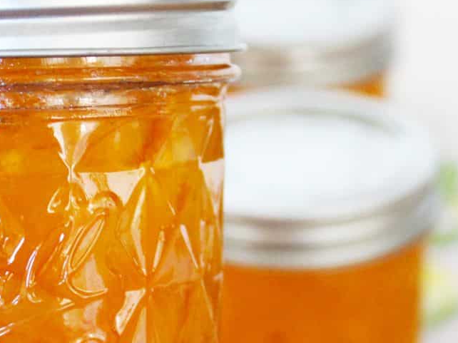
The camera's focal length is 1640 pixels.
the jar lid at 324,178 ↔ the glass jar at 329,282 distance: 3 centimetres.
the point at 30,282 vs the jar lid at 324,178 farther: The jar lid at 324,178.
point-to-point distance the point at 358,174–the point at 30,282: 15 centimetres.
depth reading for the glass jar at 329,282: 43 centimetres.
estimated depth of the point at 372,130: 47 centimetres.
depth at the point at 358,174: 45 centimetres.
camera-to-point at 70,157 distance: 32 centimetres.
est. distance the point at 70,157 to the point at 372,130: 17 centimetres.
